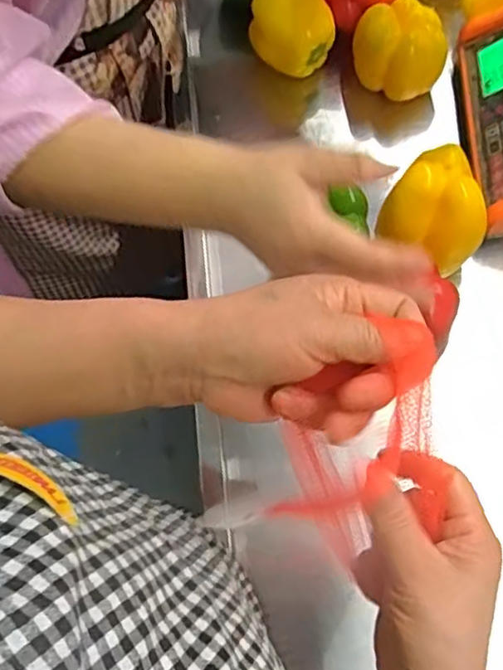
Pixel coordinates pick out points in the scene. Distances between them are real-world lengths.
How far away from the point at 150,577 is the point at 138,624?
2.8 cm

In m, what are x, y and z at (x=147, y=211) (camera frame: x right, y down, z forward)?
(-0.068, -0.080, 0.449)

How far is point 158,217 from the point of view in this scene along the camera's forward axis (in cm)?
45.3

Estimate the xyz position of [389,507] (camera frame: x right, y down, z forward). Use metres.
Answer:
(0.073, 0.092, 0.323)

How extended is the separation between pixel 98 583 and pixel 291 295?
0.166 m

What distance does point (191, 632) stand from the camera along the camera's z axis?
0.236 metres

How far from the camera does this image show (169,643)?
22.4 cm

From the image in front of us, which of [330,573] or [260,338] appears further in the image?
[330,573]

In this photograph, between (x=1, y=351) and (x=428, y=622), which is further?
(x=1, y=351)

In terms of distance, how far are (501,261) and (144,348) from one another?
43.3 centimetres

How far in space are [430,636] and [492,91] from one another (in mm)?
540

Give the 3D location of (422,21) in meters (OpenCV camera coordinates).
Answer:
(0.169, -0.302, 0.644)

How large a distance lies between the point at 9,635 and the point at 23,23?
40.9 centimetres

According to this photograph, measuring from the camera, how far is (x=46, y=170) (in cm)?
43.3

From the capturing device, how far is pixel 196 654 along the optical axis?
228 millimetres

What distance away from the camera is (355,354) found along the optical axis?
316mm

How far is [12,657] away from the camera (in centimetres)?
16.6

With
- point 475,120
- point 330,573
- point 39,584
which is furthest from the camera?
point 475,120

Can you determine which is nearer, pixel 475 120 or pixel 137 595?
pixel 137 595

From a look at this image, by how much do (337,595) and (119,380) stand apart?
0.906 feet

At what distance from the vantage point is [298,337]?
310 millimetres

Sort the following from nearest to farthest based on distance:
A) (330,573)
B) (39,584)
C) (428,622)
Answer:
(39,584), (428,622), (330,573)

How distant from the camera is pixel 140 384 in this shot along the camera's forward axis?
336 mm
